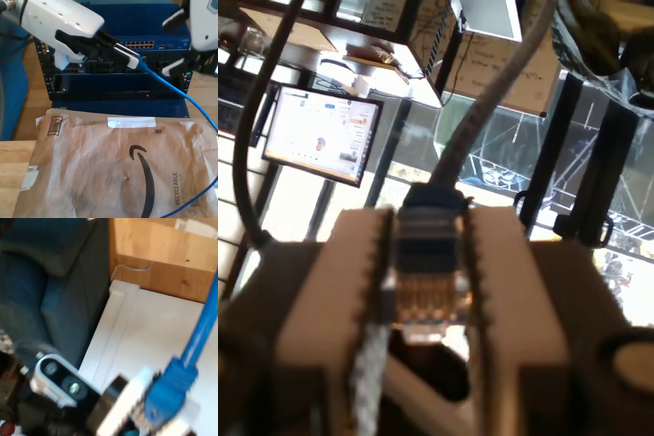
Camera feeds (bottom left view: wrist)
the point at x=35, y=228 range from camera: 1.10 m
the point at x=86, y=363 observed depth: 1.80 m
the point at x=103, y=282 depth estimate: 1.83 m
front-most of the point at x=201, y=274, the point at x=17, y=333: The point at x=17, y=333
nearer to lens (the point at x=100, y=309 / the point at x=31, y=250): The point at x=31, y=250
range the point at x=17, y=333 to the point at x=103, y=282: 0.78 m
